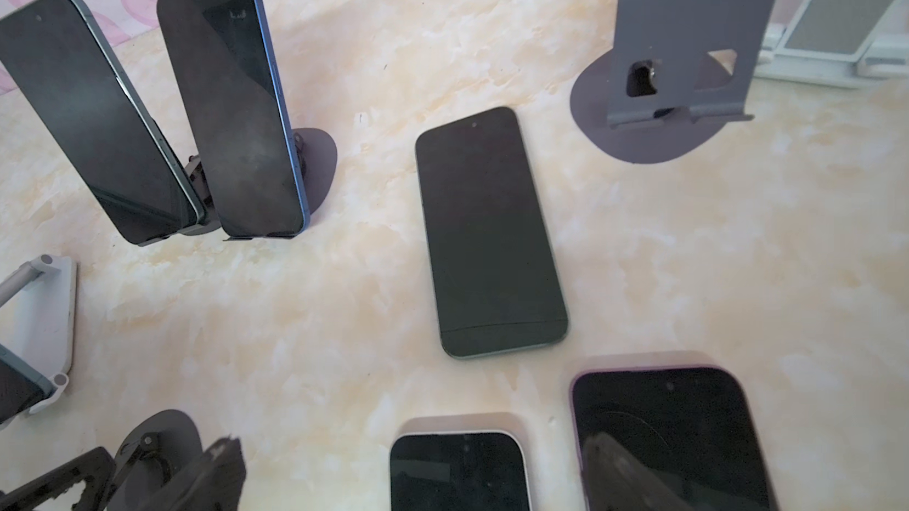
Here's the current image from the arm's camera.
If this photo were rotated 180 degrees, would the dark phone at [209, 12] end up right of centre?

Yes

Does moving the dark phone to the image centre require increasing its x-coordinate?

Yes

